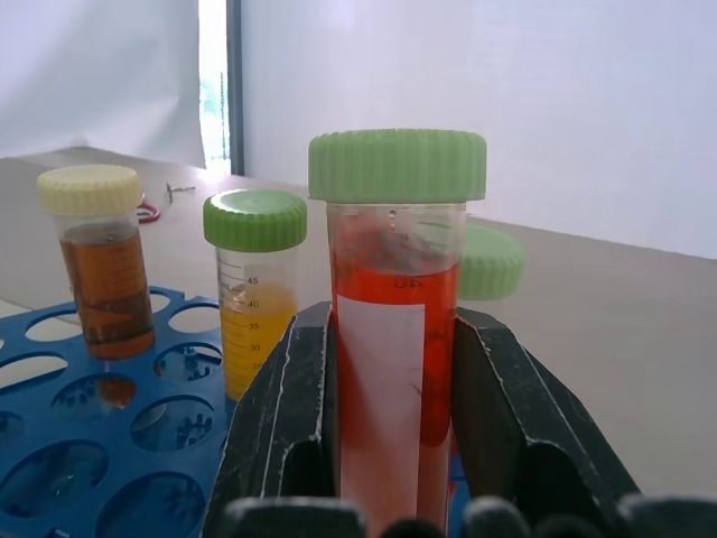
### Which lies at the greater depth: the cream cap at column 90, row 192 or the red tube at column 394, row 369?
The cream cap

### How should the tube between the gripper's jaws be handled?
Keep it upright and grip it gently but firmly so it doesn't slip or get crushed.

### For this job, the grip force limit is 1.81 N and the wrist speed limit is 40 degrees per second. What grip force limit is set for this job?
1.81 N

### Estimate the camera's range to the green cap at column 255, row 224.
14.1 centimetres

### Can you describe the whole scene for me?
A dark gripper is holding a clear tube of red liquid in front of the camera, over a pale tabletop. To the left, a blue rack with round holes holds tubes of brown and yellow liquid. White screens or walls stand behind the table, with a narrow bright gap between them.

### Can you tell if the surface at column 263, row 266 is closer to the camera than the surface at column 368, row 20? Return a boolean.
True

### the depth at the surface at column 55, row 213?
15.6 centimetres

